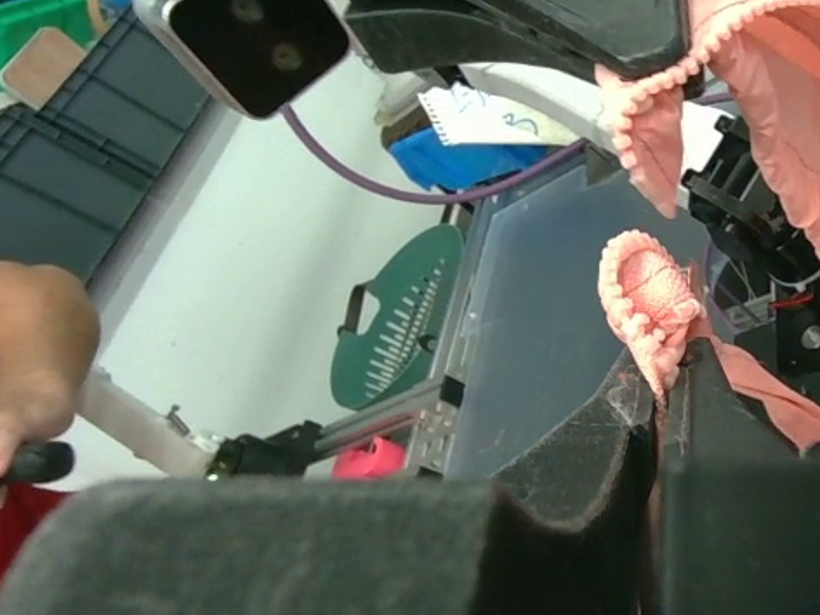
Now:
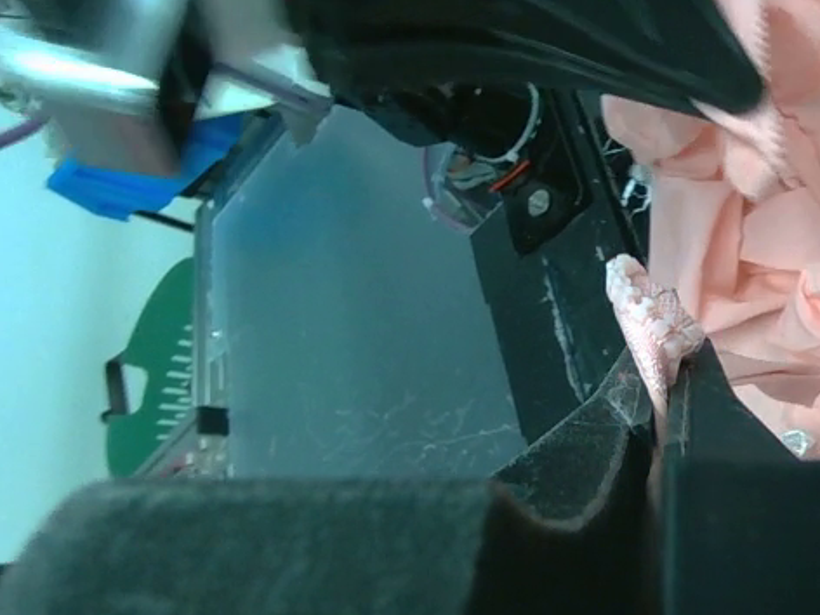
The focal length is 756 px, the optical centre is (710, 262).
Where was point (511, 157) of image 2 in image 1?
[799, 287]
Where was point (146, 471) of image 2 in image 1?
[383, 408]
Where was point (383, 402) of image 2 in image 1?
hidden
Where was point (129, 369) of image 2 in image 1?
[369, 296]
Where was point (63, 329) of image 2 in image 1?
[310, 228]
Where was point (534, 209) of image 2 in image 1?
[807, 341]
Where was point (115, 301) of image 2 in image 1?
[354, 218]
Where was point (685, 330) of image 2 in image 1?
moved
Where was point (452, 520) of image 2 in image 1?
on the gripper
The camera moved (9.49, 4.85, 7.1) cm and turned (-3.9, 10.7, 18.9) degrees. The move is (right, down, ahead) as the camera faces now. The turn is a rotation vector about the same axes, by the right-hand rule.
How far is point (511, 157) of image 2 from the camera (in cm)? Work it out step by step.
In image 1: (799, 287)
Lens distortion: small
Without the rotation = (799, 287) rotated by (3.9, -10.7, -18.9) degrees = (655, 229)
Shift in x = 655 - 511 = 144 px
Pixels from centre = 655 - 710 = -55 px
Depth = (focal length · move right - pixels from centre · move ahead) / shift = (756 · 9.49 - (-55) · 7.1) / 144 = (7174.44 - (-390.5)) / 144 = 7564.94 / 144 = 52.5 cm
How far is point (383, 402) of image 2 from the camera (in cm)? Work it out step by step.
In image 1: hidden, so can't triangulate
Depth by eye ≈ 57.5 cm
